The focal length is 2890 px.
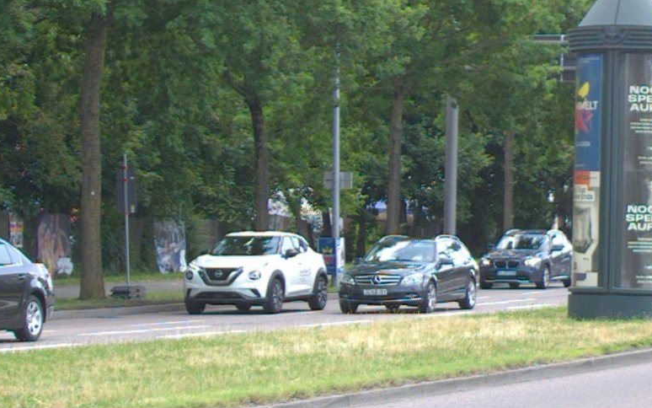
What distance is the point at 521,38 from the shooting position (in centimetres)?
7434

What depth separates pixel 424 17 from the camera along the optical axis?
212 feet

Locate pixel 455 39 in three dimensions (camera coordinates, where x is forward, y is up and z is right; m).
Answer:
(73.68, 4.17, 3.28)

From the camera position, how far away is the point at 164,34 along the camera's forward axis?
58.0 meters

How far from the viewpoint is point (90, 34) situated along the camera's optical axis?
60.3 m

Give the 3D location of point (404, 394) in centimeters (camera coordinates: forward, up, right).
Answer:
(2425, -159, 66)

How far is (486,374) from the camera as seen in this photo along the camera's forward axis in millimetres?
26506

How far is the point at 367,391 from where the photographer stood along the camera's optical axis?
924 inches

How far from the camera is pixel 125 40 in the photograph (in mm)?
56826

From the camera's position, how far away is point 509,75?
77.6 m

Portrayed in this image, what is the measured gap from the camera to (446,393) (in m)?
25.0
